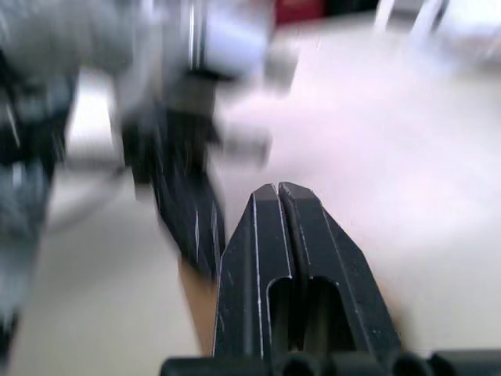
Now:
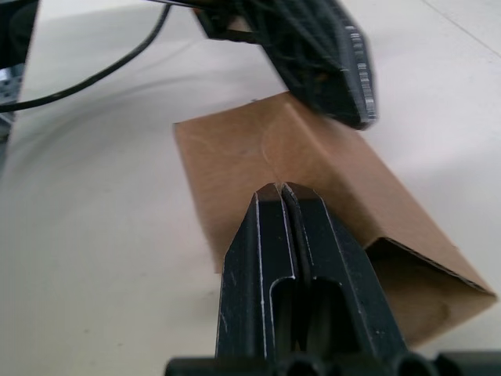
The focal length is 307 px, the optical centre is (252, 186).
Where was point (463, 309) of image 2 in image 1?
out of view
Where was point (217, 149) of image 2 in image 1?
hidden
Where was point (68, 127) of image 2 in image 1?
[92, 241]
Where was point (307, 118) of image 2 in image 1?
hidden
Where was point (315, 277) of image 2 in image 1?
on the gripper
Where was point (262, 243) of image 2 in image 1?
on the gripper
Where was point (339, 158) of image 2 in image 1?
hidden
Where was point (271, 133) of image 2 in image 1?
hidden
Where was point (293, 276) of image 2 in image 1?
on the gripper
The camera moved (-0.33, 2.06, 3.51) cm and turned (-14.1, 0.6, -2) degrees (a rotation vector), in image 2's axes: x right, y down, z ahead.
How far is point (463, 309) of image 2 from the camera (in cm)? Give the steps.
In image 1: out of view, so can't triangulate
Depth by eye ≈ 7.8 cm
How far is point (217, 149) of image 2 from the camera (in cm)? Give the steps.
In image 1: hidden, so can't triangulate
Depth by eye ≈ 11.6 cm
